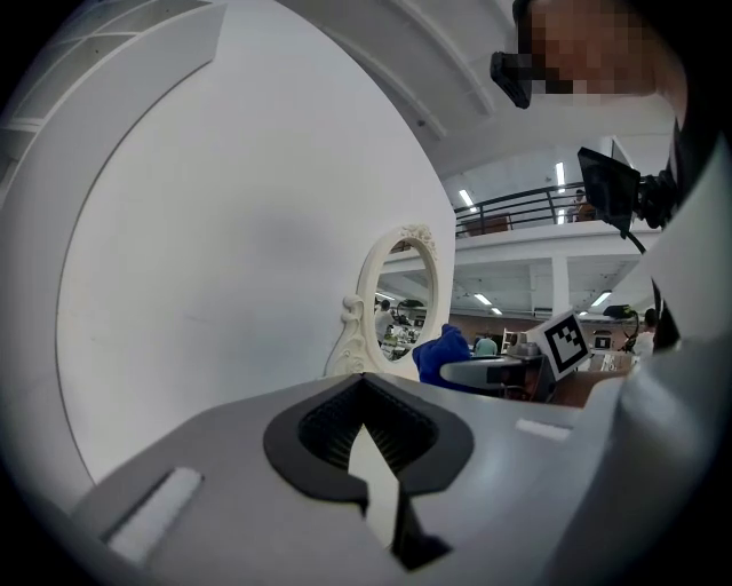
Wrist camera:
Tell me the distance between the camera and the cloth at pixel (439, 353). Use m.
0.20

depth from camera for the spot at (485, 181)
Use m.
3.58

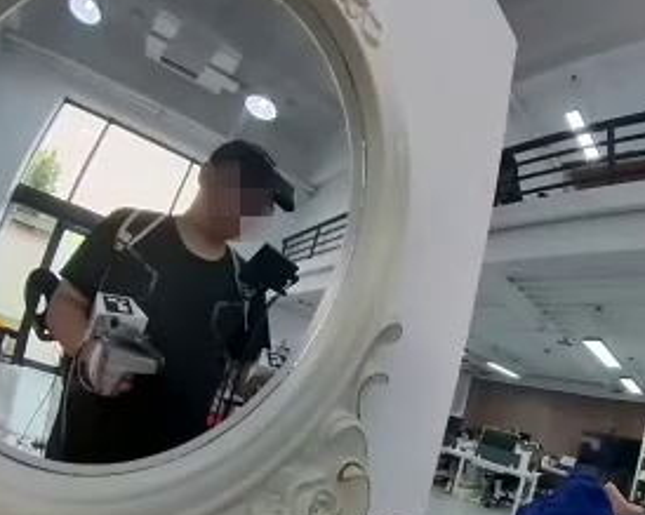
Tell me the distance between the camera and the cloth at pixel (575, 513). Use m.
0.16

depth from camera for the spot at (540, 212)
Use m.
2.44

